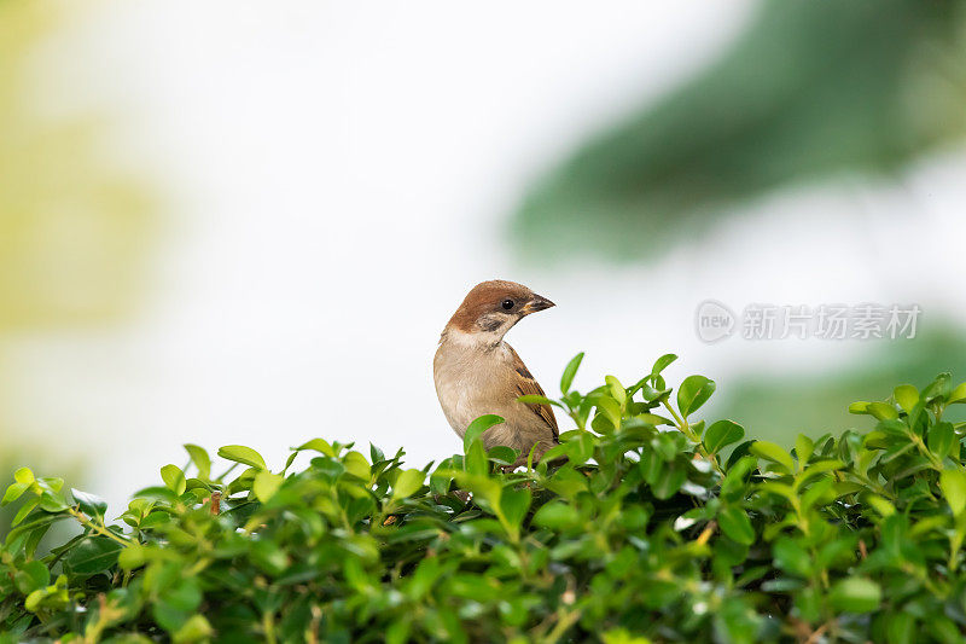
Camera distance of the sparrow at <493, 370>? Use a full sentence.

The range from the camera to the sparrow at <493, 370> is 690 millimeters.

